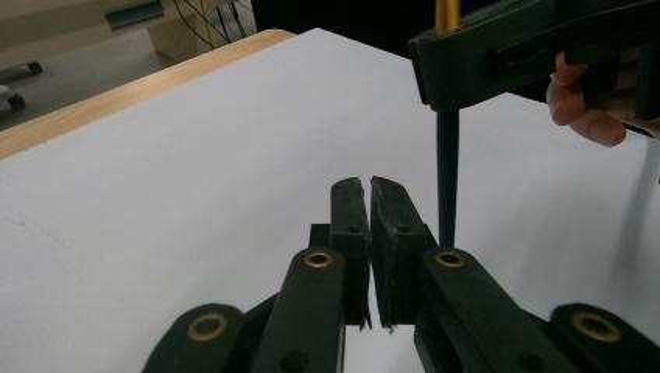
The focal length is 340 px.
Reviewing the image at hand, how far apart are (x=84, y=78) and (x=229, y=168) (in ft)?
5.956

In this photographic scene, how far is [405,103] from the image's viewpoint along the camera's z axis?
382 millimetres

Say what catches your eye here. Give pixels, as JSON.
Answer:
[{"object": "brush handle", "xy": [447, 176]}]

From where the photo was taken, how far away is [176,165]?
0.309 meters

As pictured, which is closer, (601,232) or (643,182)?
(601,232)

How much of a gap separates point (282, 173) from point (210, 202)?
6.6cm

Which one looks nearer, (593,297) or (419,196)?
(593,297)

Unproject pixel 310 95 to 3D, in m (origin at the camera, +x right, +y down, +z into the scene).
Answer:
(-0.023, -0.107, 0.395)

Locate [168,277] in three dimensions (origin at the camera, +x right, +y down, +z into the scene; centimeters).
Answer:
(-11.0, 6.2, 22.8)

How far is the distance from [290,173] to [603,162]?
28.8cm

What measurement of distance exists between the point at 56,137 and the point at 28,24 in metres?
1.049

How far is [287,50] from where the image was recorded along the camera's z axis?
18.90 inches

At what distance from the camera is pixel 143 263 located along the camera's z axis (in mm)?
236

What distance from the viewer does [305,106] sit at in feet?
1.238

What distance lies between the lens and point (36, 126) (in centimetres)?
38.5

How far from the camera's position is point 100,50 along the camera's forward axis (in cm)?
186.7

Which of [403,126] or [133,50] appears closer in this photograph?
[403,126]

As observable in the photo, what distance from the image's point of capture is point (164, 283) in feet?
0.739
